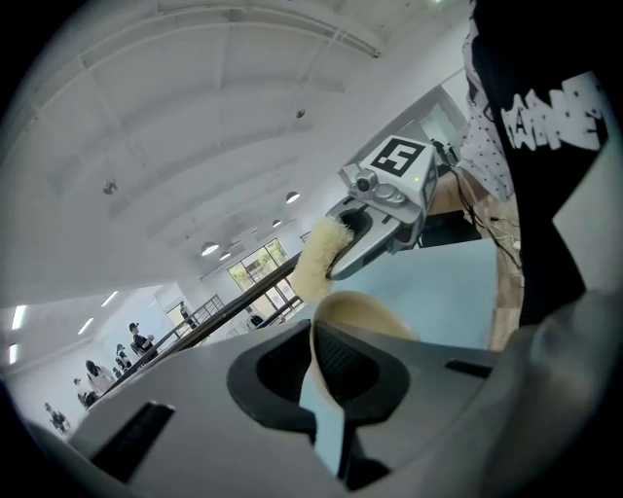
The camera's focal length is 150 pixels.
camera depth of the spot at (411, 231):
16.4 centimeters.
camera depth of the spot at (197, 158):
248.0 centimeters.
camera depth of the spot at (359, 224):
19.8 centimeters.
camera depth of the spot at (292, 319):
82.5 centimeters.
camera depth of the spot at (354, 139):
357.9 centimeters.
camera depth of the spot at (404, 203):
15.0 centimeters.
